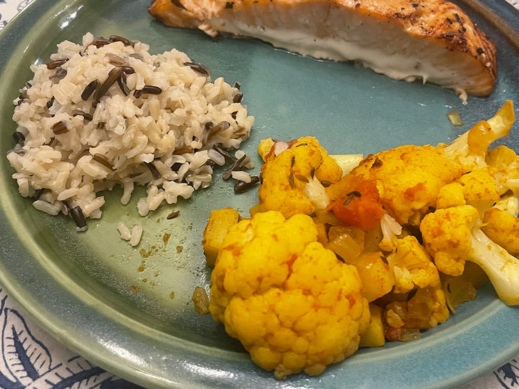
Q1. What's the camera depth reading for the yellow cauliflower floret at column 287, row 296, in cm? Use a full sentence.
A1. In this image, the depth of the yellow cauliflower floret at column 287, row 296 is roughly 28.2 cm.

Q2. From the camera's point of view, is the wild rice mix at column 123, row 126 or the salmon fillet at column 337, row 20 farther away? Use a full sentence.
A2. For the salmon fillet at column 337, row 20 versus the wild rice mix at column 123, row 126, the deeper object is the salmon fillet.

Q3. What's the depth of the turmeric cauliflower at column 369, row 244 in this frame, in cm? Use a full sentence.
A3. The distance from the camera to the turmeric cauliflower at column 369, row 244 comes out to 30.6 cm.

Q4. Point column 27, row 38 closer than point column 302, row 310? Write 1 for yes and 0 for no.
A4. 0

